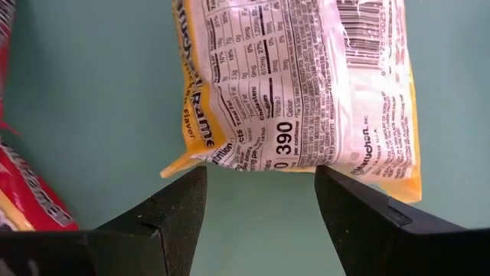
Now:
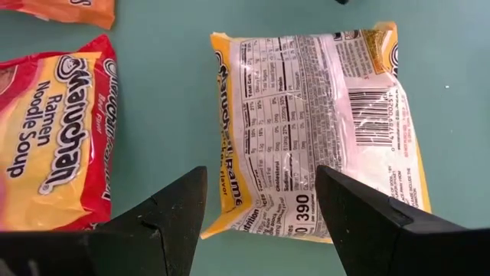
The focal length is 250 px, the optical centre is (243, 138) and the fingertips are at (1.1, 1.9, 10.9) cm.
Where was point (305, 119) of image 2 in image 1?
[286, 31]
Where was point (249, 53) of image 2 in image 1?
out of view
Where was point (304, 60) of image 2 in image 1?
out of view
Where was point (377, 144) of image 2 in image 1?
[367, 67]
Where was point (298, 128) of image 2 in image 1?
[277, 43]
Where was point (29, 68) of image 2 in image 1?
out of view
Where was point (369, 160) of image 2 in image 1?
[360, 84]
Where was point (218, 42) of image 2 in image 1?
out of view
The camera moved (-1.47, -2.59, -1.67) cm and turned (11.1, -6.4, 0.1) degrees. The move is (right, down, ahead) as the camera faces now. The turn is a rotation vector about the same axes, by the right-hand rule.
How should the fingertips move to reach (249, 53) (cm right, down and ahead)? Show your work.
In image 1: out of view, so can't triangulate
Estimated depth ≈ 14.9 cm
Right of the camera = (x − centre x) × depth ÷ focal length = (249 − 243) × 14.9 ÷ 250 = 0.4 cm
Down from the camera = (y − centre y) × depth ÷ focal length = (53 − 138) × 14.9 ÷ 250 = -5.1 cm
From the fingertips = (right, down, depth) − fingertips = (0.4, -5.1, 14.9) − (1.1, 1.9, 10.9) = (-0.7, -7.0, 4.0) cm
Would the fingertips close on that exact spot? no
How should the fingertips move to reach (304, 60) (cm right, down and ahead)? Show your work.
In image 1: out of view, so can't triangulate
Estimated depth ≈ 13.9 cm
Right of the camera = (x − centre x) × depth ÷ focal length = (304 − 243) × 13.9 ÷ 250 = 3.4 cm
Down from the camera = (y − centre y) × depth ÷ focal length = (60 − 138) × 13.9 ÷ 250 = -4.3 cm
From the fingertips = (right, down, depth) − fingertips = (3.4, -4.3, 13.9) − (1.1, 1.9, 10.9) = (2.3, -6.2, 3.0) cm
Would the fingertips close on that exact spot? no
